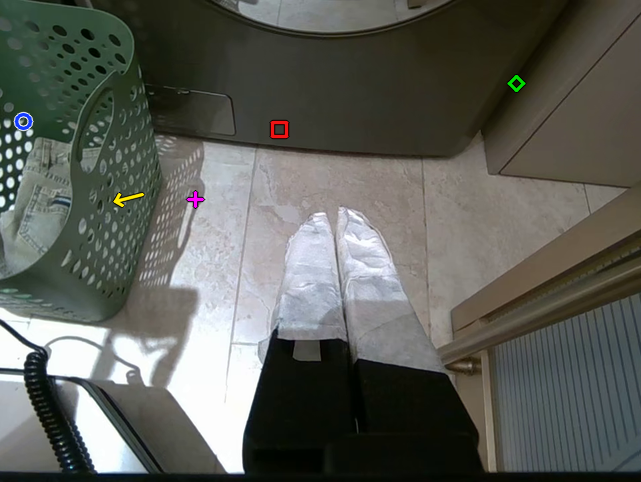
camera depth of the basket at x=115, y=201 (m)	0.55
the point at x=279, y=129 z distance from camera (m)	0.77
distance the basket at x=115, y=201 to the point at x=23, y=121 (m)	0.29
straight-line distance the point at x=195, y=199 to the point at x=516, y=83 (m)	0.59
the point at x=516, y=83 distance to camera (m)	0.74
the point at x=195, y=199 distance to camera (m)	0.78
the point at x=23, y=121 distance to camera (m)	0.67
